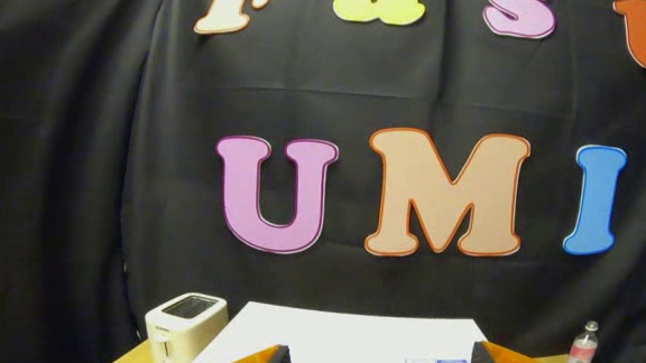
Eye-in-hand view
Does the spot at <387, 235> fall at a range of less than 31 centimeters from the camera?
Nope

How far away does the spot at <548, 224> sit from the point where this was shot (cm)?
About 64.9 centimeters

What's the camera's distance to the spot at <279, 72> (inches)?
About 32.1 inches

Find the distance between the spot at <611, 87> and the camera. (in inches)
About 24.5 inches

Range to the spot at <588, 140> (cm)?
About 63.3 centimeters

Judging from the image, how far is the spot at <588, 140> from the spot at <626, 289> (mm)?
About 428 millimeters

